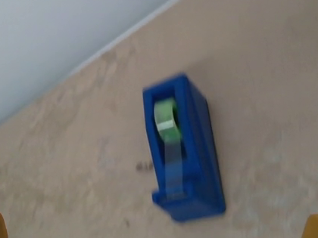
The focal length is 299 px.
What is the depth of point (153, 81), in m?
0.46
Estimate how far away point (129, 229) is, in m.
0.36
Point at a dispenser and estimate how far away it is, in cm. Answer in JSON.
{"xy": [184, 148], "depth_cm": 31.2}
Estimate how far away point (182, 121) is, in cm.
31.5
